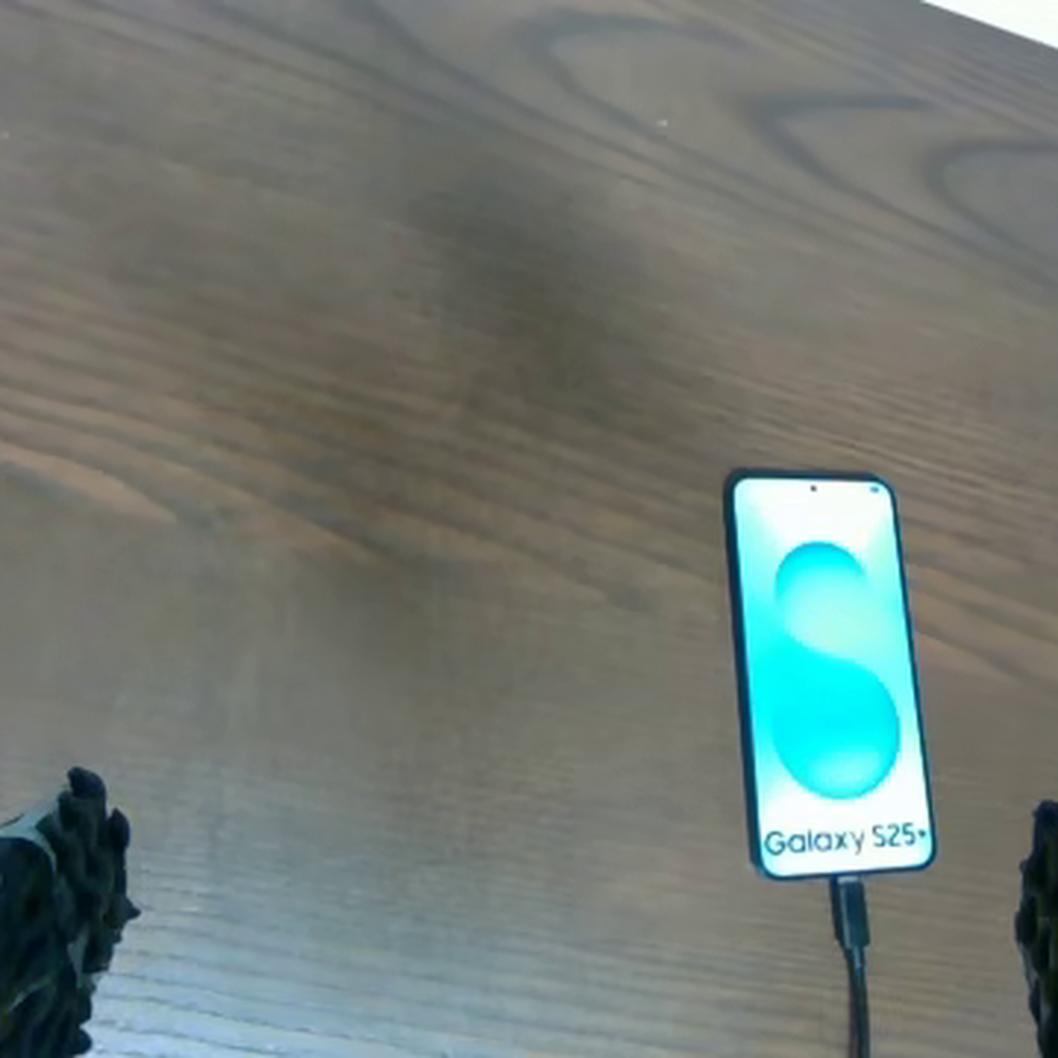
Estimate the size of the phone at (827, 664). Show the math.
Real size ~ 15.9 cm
Edges: (812, 474), (845, 875)
Apparent size = sqrt((845 - 812)**2 + (875 - 474)**2) = 402 px
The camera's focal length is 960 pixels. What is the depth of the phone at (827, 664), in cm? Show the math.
Distance = focal length * real size / apparent size = 960 * 15.9 / 402 = 38.0 cm
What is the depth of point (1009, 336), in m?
0.46
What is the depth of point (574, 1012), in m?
0.33
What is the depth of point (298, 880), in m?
0.32
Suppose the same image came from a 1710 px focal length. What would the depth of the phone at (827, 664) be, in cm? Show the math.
Distance = focal length * real size / apparent size = 1710 * 15.9 / 402 = 67.6 cm
